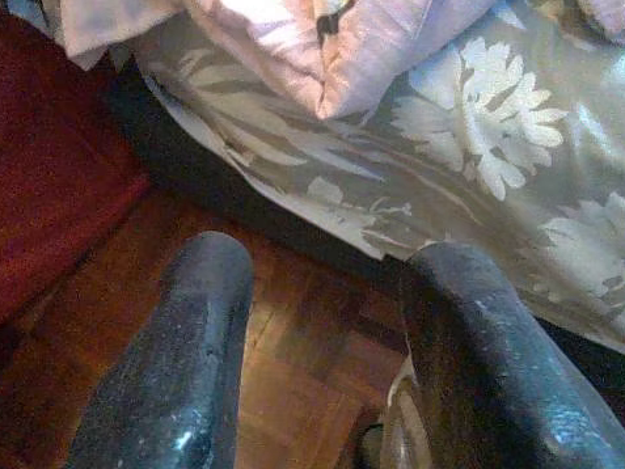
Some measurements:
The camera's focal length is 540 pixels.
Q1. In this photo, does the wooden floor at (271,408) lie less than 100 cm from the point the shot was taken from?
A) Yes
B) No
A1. A

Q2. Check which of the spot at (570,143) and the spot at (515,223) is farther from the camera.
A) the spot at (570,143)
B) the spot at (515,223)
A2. B

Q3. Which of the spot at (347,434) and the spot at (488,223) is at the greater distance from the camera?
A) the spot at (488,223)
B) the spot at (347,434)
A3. B

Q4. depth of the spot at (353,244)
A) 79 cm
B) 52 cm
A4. B

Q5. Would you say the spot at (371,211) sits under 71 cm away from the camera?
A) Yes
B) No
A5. A

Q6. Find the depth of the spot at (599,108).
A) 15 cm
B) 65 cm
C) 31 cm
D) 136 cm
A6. C

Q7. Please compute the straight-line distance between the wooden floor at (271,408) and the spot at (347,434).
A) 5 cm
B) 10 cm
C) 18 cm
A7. B

